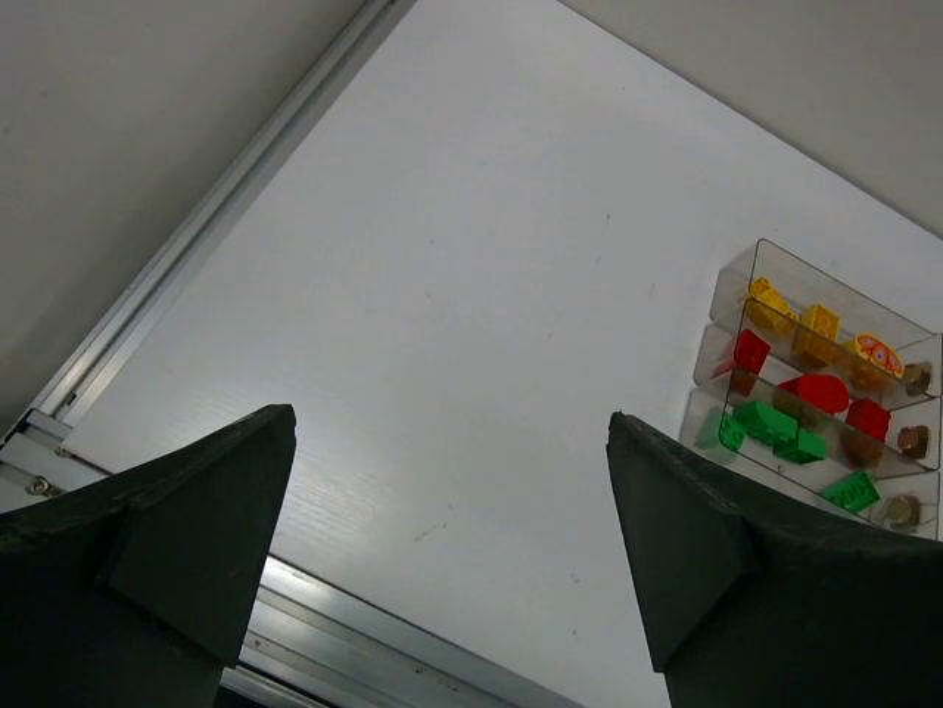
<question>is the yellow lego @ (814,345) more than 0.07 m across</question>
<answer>Nope.</answer>
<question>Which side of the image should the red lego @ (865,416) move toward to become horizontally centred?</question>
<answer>Left.</answer>
